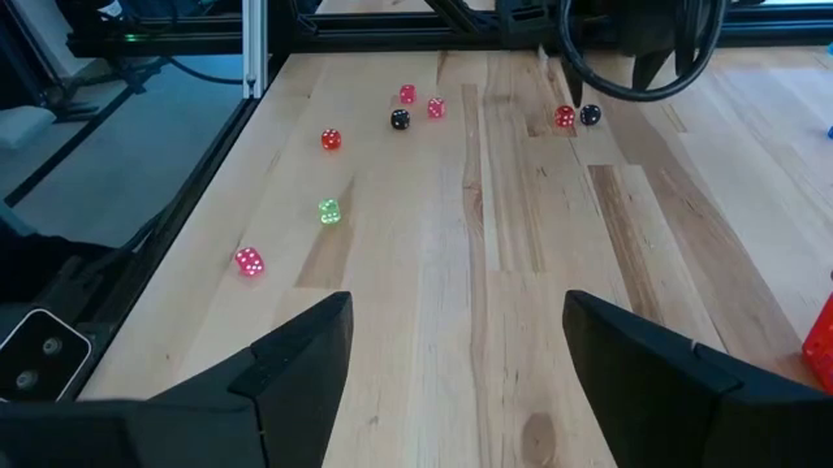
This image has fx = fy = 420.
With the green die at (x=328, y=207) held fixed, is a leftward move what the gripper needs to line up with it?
yes
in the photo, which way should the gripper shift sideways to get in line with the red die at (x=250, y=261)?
left
